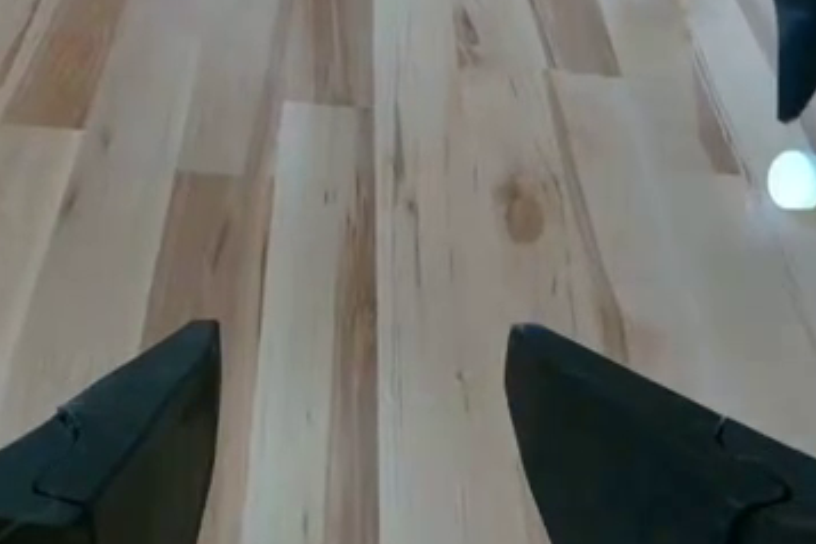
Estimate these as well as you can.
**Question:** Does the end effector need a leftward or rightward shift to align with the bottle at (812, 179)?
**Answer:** right

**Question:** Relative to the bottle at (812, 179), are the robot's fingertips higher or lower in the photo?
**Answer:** lower

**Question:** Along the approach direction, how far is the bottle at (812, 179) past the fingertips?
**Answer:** 8.4 inches

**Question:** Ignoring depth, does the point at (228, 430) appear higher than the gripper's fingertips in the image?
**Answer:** no

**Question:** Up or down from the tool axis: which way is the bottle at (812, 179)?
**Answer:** down

